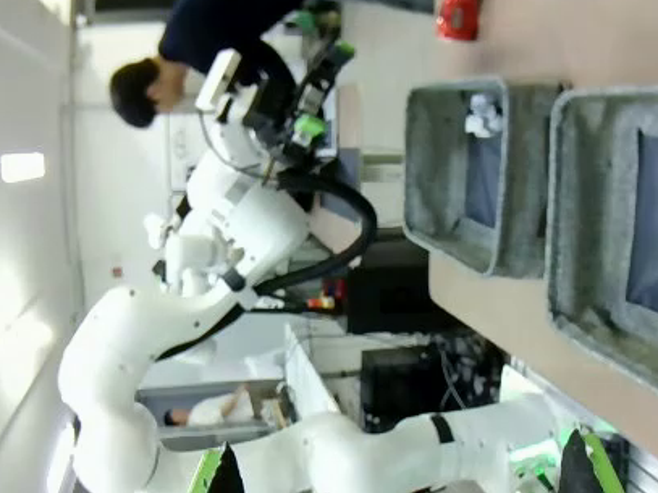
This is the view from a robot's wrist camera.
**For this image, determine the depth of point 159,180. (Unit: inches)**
about 225.2 in

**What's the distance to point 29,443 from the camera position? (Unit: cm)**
about 353.9 cm

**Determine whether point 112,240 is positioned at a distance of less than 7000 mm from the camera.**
yes

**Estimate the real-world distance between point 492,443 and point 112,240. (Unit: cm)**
about 538.6 cm

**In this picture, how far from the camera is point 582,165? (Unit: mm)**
about 514 mm

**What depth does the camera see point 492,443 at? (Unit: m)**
about 0.834 m

